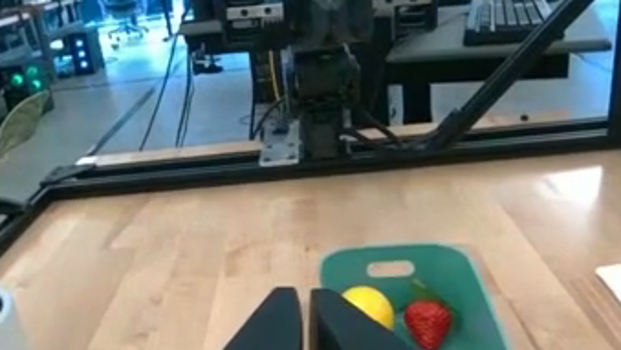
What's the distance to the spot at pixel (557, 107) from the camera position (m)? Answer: 0.962 m
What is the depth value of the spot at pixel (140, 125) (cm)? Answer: 375.1 cm
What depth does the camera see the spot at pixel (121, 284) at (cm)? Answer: 53.8 cm
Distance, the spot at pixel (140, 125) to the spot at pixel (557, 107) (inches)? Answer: 124.5 in
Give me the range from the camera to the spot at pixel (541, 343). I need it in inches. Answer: 16.4 in
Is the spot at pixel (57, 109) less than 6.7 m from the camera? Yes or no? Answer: Yes
